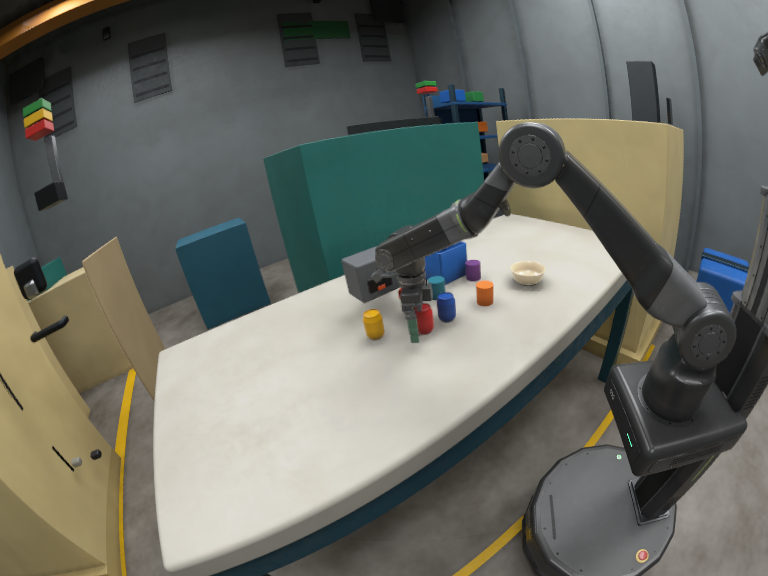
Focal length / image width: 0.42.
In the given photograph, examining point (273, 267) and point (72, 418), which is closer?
point (72, 418)

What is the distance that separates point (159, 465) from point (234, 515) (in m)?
0.255

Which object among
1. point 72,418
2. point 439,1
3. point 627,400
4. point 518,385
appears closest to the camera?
point 627,400

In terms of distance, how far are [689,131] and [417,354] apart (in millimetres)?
3307

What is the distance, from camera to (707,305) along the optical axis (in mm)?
330

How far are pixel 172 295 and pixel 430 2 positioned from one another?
5.548 m

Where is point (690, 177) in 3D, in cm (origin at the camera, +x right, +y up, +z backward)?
(288.8, 104.1, -192.3)

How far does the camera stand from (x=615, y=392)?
0.543m

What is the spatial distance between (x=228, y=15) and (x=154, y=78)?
1253mm

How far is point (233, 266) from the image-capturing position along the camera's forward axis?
9.072ft

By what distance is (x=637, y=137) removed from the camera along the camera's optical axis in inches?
41.81

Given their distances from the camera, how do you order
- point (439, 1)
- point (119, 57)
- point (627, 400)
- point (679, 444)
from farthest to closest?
1. point (439, 1)
2. point (119, 57)
3. point (627, 400)
4. point (679, 444)

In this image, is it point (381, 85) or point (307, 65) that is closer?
point (307, 65)

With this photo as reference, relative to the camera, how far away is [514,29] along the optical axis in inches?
108.53

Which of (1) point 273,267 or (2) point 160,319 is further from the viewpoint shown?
(1) point 273,267

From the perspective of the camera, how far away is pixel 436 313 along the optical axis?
0.932 metres

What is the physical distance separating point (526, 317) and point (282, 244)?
387.9 cm

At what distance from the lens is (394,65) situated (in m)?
4.207

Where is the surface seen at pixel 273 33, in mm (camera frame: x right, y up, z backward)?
(-1459, 3360, -3145)

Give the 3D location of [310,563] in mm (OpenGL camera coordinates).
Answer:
(-285, -1068, -905)

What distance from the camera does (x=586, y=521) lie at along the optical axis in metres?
0.677

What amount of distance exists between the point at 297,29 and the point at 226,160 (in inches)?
81.83

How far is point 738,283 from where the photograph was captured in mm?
1195
